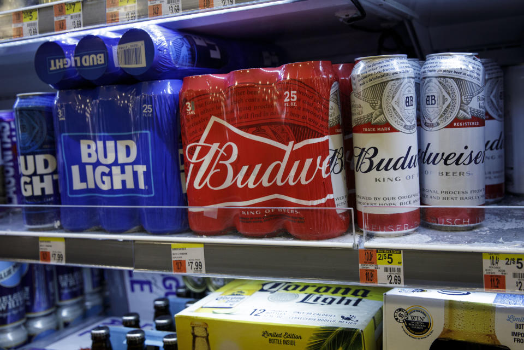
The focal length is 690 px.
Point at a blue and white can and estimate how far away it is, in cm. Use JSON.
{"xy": [37, 159], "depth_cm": 101.0}
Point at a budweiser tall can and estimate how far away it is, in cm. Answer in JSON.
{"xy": [385, 143], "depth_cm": 79.5}
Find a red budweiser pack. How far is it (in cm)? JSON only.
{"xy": [265, 152], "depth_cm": 85.5}
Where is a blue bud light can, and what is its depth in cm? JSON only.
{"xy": [68, 170], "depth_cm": 98.2}
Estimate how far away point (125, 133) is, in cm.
93.3
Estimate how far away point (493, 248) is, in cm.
74.2
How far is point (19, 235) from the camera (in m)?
0.99
